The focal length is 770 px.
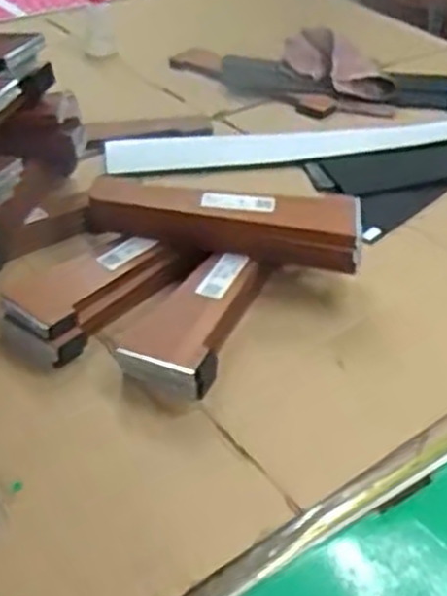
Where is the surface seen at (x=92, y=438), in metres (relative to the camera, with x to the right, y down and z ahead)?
(-0.114, 0.120, 0.691)

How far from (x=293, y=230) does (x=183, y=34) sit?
0.89m

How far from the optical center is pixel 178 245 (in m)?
0.85

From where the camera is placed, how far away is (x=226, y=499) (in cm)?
64.7

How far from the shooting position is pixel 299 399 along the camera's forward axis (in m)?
0.73

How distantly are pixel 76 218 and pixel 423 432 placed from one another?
47.5 cm

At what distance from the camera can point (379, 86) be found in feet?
3.98

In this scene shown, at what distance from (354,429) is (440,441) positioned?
0.08 meters

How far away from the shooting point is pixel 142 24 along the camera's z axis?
1.49m

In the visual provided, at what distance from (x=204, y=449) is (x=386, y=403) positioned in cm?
17.8

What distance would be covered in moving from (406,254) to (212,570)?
0.45 m

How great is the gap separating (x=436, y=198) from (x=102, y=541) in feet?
2.00

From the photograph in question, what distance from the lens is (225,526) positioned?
628 mm

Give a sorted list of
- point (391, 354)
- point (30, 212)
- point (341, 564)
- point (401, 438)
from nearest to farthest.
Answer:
1. point (341, 564)
2. point (401, 438)
3. point (391, 354)
4. point (30, 212)

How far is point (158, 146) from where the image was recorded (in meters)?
1.09

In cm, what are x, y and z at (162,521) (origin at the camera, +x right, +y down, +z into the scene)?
(-4.8, 17.4, 62.8)

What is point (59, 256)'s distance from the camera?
85.6 cm

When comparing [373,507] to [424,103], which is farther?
[424,103]

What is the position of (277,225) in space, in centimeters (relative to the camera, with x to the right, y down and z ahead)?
(5.7, -7.8, 80.6)

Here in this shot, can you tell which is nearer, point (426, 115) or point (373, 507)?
point (373, 507)

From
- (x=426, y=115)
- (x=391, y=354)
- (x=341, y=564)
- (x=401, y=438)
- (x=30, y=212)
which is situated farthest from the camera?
(x=426, y=115)

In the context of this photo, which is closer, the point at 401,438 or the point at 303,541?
the point at 303,541

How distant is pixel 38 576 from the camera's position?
23.27 inches
